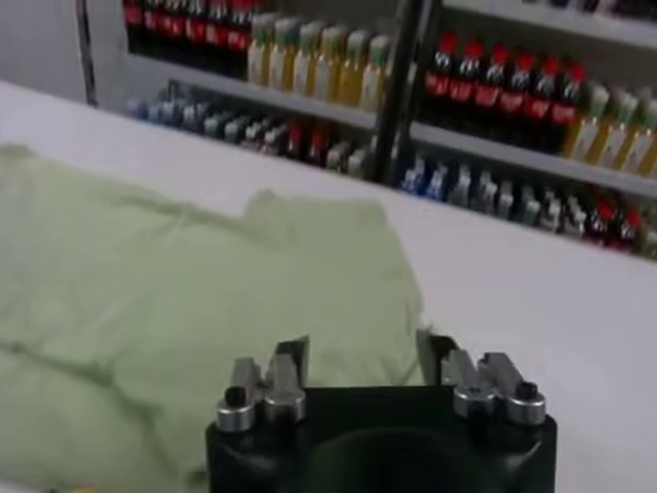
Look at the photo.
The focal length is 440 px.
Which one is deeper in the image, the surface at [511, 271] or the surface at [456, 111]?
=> surface at [456, 111]
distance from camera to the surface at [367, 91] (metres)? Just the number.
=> 1.30
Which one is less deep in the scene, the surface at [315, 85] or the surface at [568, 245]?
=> surface at [568, 245]
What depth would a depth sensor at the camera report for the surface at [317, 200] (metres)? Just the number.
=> 0.59
